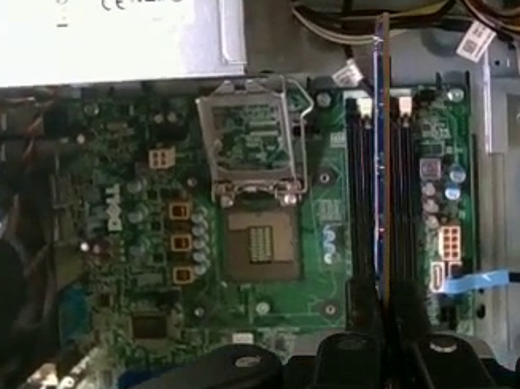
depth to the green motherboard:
35.2 cm
